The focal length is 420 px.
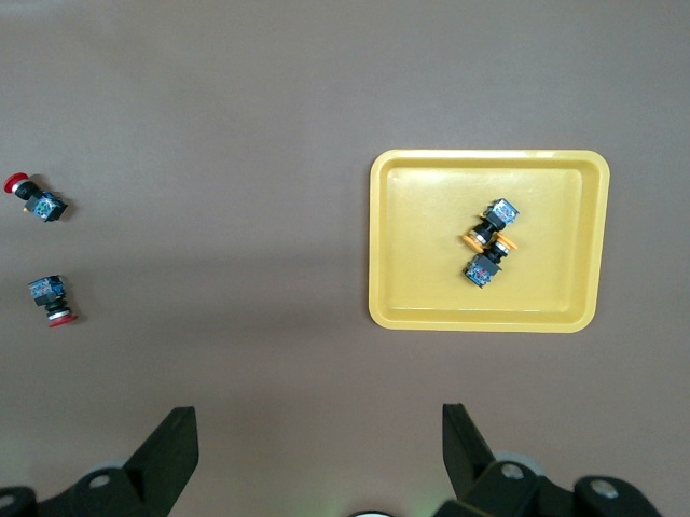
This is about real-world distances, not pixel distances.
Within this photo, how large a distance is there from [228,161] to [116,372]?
1.325 ft

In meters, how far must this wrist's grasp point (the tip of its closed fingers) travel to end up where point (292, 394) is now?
0.552

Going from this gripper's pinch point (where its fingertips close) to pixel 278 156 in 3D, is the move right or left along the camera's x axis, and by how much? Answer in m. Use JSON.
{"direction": "left", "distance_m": 0.092}

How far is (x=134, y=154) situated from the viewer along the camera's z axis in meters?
0.636

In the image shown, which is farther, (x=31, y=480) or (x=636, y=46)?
(x=31, y=480)

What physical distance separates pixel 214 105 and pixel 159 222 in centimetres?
20.0

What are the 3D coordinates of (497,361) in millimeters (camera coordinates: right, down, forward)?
(237, 160, 656)

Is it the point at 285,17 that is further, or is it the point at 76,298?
the point at 76,298

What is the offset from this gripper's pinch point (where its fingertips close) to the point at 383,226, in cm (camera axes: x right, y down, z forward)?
(6.4, -11.0, 45.9)

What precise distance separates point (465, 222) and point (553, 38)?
0.920 ft

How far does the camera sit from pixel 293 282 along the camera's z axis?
655 mm

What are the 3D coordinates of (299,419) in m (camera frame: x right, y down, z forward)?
(-0.080, 0.265, 0.692)

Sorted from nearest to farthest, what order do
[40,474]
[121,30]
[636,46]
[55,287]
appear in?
1. [636,46]
2. [121,30]
3. [55,287]
4. [40,474]

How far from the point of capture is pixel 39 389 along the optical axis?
2.337 ft

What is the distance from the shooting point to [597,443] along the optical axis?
668mm

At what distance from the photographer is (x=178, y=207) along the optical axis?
646 mm

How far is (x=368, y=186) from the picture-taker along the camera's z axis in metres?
0.624

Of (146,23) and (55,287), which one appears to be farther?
(55,287)

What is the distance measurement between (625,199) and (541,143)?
150 mm

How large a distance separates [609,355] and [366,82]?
559 millimetres

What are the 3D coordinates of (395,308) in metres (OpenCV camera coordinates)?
(0.074, 0.075, 0.650)

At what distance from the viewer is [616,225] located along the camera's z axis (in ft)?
2.005

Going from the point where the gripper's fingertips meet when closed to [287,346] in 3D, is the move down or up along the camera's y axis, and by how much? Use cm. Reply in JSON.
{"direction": "down", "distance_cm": 7.9}

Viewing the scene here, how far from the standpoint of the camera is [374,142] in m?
0.613

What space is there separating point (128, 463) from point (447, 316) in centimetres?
56.4

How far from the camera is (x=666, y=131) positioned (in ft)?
1.922

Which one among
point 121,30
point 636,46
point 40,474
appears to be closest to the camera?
point 636,46
